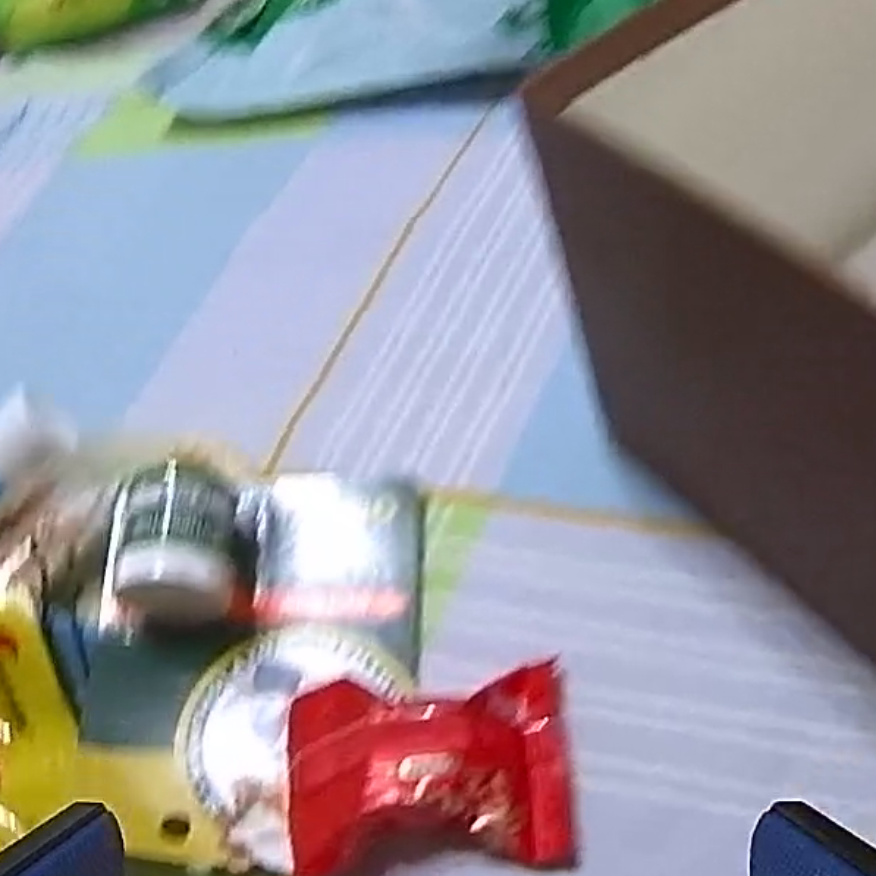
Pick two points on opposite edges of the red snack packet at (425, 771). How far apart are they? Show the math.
Real size ≈ 6.6 cm
Opposite edges: (289, 781), (569, 762)
Size in the image = √((569 − 289)² + (781 − 762)²) = 281 px
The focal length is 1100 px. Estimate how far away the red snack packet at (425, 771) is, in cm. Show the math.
Distance from the camera = focal length × real size ÷ size in the image = 1100 × 6.6 ÷ 281 = 25.8 cm
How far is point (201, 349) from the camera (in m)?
0.382
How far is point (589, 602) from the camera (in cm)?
28.3
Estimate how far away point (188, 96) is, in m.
0.464
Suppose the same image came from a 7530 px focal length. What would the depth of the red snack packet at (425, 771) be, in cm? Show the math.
Distance from the camera = focal length × real size ÷ size in the image = 7530 × 6.6 ÷ 281 = 176.9 cm
